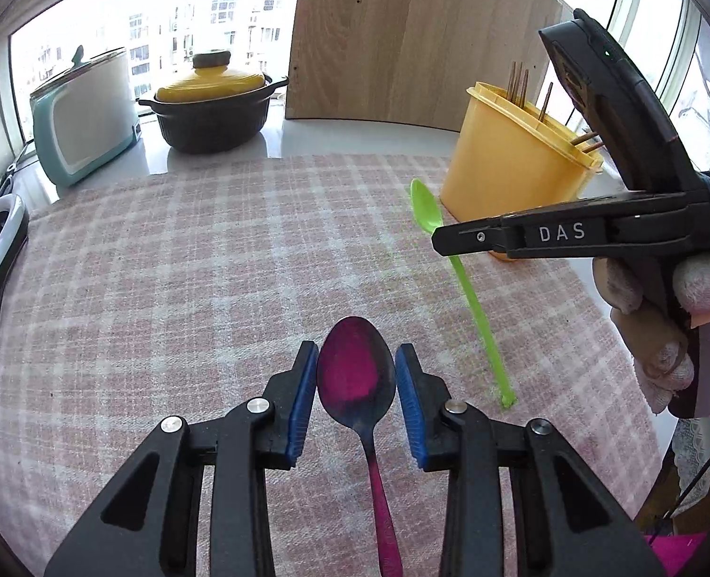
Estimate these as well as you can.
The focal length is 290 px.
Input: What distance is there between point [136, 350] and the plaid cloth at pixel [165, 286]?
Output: 5 centimeters.
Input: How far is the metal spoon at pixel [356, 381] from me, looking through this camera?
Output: 11 centimeters.
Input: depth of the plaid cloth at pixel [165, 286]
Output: 19 centimeters.
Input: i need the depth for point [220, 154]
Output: 30 centimeters.
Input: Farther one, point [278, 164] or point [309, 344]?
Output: Point [278, 164].
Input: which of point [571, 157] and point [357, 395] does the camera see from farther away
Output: Point [571, 157].
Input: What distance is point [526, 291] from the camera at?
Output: 26 centimeters.
